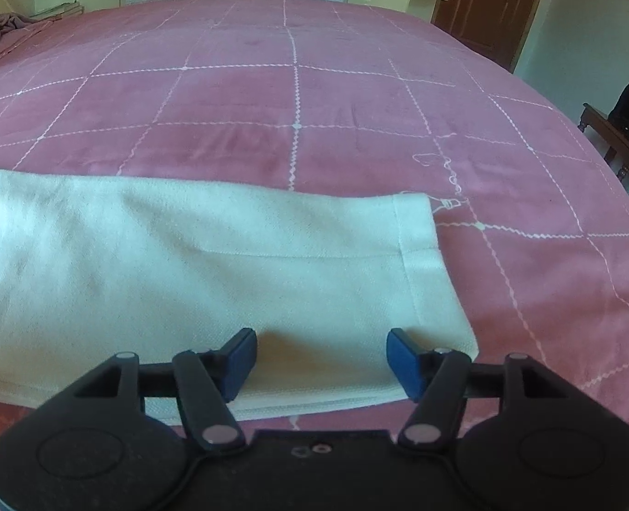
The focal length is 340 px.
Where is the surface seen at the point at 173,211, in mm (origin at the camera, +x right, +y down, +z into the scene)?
(-89, -27, 203)

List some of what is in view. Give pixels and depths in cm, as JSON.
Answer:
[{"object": "bed", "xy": [331, 95], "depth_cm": 35.8}]

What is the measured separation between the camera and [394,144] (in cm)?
30.6

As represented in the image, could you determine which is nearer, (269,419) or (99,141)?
(269,419)

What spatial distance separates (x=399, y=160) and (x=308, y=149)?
8.1cm

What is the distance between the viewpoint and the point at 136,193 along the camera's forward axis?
212 mm

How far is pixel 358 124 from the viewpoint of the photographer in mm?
325

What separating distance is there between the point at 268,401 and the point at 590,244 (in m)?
0.317

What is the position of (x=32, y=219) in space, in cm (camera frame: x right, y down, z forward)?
(-21.3, -2.7, 19.3)

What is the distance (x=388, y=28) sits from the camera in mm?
684

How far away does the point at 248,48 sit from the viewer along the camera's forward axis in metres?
0.430

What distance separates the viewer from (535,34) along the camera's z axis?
5.891 ft

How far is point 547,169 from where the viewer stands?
1.064 ft

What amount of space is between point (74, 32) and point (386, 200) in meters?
1.022

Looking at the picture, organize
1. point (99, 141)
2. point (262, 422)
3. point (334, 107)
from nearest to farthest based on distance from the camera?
point (262, 422), point (99, 141), point (334, 107)

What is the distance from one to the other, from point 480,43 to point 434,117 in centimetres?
236.2

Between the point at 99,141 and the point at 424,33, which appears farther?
the point at 424,33

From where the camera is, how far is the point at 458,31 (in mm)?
1877
